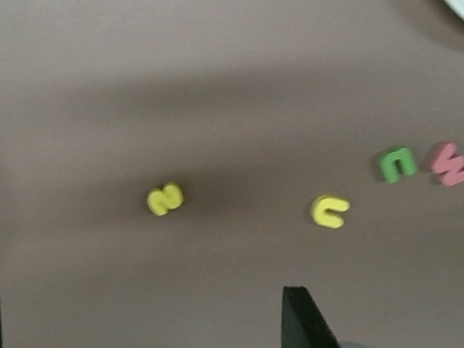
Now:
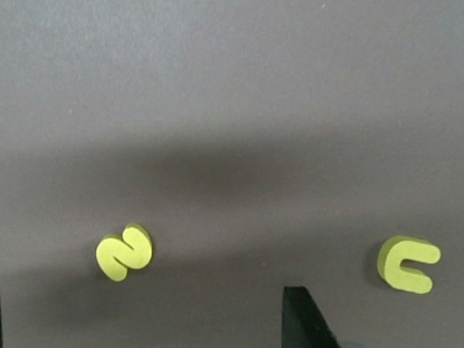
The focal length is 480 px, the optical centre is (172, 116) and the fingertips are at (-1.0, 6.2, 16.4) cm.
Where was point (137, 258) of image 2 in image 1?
[173, 202]
